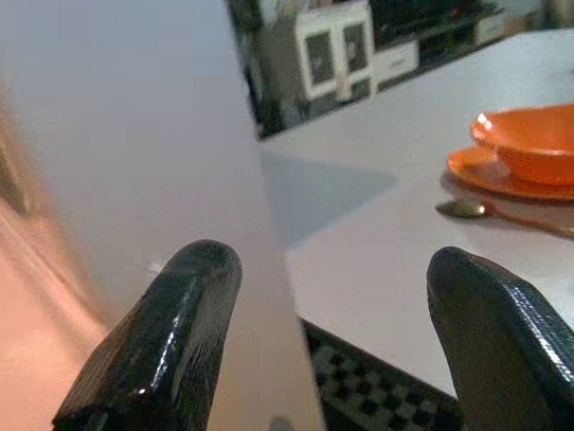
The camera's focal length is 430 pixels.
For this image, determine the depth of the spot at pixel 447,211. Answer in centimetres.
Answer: 44.6 cm.
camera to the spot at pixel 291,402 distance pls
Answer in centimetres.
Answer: 23.8 cm.
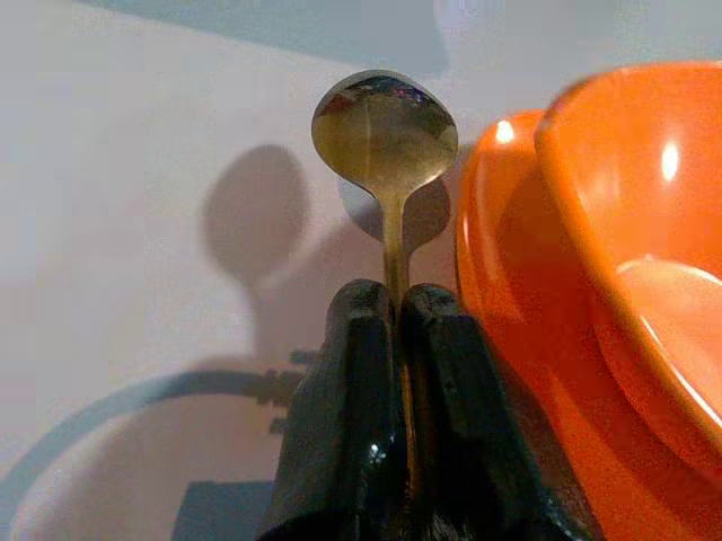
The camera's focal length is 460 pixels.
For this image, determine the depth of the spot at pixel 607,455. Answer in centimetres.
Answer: 11.3 cm.
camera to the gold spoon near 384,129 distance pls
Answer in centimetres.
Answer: 12.9 cm.
